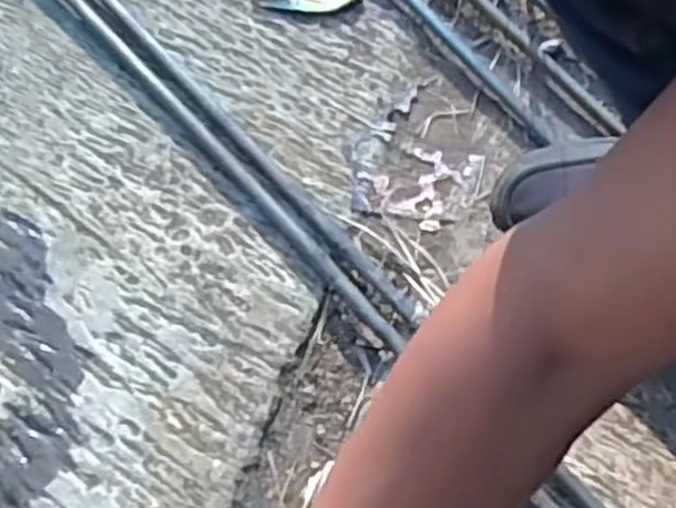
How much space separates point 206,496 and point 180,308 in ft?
0.41

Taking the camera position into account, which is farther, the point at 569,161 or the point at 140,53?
the point at 140,53

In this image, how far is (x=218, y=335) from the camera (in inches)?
22.51

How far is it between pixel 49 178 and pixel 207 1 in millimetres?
195

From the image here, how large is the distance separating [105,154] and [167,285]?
0.394ft

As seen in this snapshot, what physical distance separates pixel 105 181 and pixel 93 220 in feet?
0.11

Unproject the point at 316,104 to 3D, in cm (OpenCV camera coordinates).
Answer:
(-1.6, -11.8, 63.8)

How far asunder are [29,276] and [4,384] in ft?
0.24

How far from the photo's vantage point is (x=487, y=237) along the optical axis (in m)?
0.59

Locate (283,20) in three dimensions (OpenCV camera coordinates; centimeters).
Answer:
(-4.5, -19.4, 66.8)

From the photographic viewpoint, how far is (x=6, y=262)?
1.959 ft

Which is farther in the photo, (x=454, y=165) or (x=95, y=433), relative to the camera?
(x=454, y=165)

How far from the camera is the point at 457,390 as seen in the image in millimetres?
316

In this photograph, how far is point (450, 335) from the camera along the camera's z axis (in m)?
0.32

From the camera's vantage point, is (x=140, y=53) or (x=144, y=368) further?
(x=140, y=53)

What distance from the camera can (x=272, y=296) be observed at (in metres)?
0.58

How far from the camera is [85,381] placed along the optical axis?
1.856ft

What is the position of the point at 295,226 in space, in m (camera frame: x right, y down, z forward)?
(-0.030, -0.021, 0.596)

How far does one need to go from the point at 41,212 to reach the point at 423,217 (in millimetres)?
278

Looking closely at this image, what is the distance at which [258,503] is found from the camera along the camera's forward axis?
1.767 ft

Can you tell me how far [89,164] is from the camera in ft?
2.06
